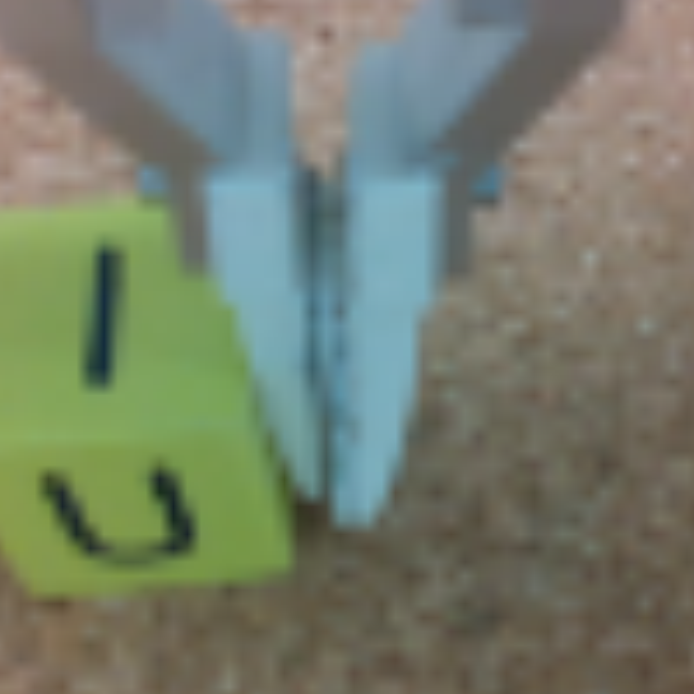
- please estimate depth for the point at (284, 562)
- roughly 18.2cm
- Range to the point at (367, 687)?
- roughly 17.4cm
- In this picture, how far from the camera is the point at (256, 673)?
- roughly 17.6cm
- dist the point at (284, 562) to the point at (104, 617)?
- roughly 2.4cm
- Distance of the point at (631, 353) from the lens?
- roughly 19.9cm
